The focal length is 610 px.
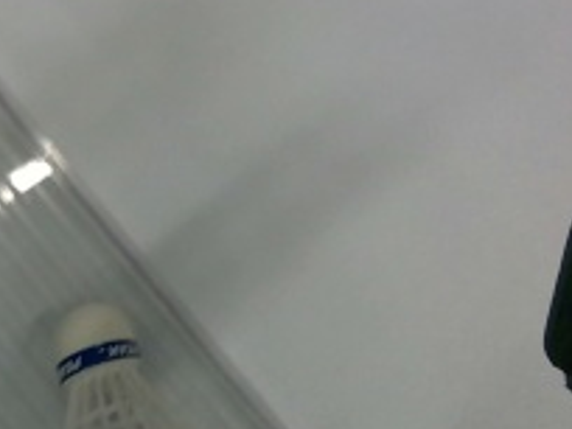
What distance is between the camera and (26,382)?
195mm

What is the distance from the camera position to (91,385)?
19.8 cm

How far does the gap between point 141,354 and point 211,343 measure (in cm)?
2.4

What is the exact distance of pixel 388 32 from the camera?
0.782 ft

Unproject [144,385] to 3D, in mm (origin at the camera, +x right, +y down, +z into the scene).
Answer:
(-48, 58, 201)

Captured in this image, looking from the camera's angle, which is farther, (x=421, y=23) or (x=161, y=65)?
(x=421, y=23)

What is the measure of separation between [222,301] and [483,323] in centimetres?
9.2

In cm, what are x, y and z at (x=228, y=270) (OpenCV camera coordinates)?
(-2.1, 2.0, 21.3)

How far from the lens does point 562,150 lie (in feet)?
0.793

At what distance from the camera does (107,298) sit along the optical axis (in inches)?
8.05

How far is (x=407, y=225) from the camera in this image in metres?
0.227

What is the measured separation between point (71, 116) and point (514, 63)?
0.167m

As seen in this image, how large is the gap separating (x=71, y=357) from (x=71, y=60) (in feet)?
0.352

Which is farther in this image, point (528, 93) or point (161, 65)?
point (528, 93)

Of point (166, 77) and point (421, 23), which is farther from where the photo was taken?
point (421, 23)

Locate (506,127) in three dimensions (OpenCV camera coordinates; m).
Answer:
(0.080, -0.032, 0.240)

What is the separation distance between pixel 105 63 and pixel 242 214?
0.076 meters

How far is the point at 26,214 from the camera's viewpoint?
0.670 ft

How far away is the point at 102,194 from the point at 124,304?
0.040m

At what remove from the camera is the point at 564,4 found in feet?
0.827

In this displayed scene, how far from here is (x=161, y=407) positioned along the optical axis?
20.1 centimetres
